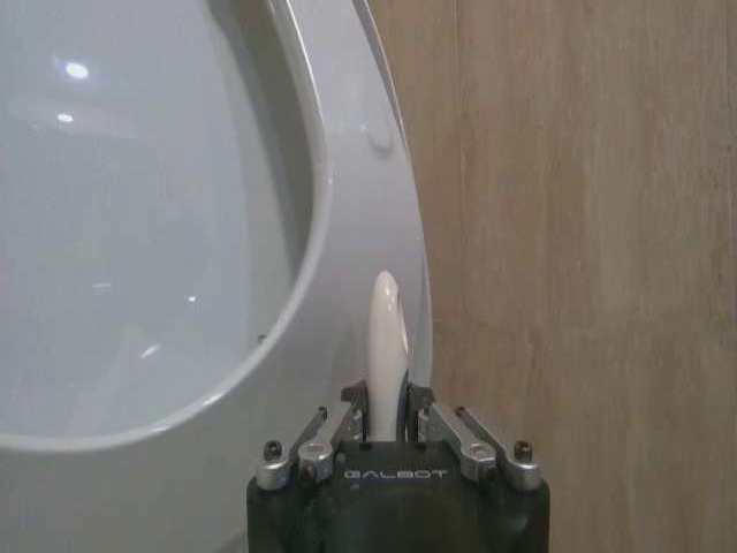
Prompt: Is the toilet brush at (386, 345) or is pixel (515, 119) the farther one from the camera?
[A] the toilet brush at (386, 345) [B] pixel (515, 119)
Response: [B] pixel (515, 119)

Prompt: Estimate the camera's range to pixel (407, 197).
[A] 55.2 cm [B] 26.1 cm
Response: [B] 26.1 cm

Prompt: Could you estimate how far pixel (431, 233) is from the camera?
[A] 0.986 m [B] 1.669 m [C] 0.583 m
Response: [C] 0.583 m

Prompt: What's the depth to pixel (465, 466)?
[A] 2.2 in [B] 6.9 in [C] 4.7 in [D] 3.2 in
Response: [C] 4.7 in

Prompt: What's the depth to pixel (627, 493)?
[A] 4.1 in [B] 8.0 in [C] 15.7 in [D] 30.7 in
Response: [C] 15.7 in

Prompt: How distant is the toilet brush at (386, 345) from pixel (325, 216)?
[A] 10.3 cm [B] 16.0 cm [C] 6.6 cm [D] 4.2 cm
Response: [C] 6.6 cm

